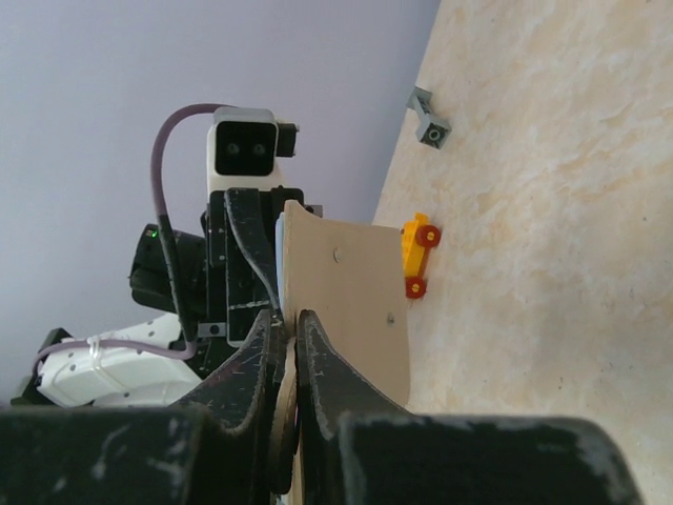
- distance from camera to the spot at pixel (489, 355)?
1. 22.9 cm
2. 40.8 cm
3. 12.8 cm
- 2. 40.8 cm
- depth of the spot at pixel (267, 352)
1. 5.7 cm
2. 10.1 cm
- 2. 10.1 cm
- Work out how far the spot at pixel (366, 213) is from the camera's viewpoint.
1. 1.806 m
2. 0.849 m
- 2. 0.849 m
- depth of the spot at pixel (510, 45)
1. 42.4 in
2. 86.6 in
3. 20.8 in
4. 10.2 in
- 3. 20.8 in
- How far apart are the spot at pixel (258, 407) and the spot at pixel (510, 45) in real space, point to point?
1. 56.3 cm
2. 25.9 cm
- 1. 56.3 cm
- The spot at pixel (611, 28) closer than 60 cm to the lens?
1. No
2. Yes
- 2. Yes
